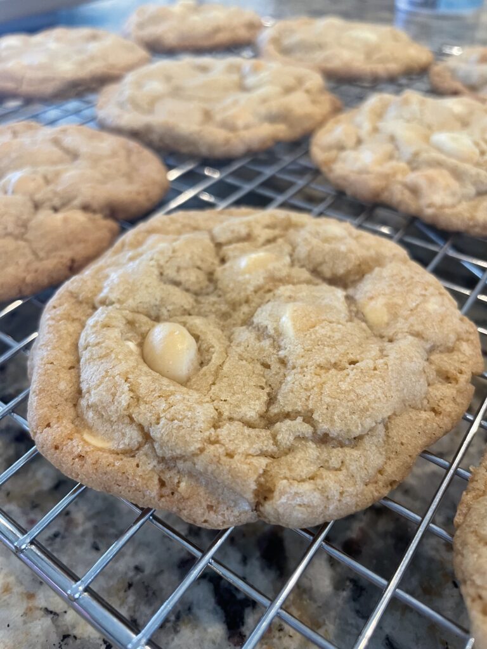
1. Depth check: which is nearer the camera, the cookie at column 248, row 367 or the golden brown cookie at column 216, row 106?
cookie
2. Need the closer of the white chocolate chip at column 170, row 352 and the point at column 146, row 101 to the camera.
white chocolate chip at column 170, row 352
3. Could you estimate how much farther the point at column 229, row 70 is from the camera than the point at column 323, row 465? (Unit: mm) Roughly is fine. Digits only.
136
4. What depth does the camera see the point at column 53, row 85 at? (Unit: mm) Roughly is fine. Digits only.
274
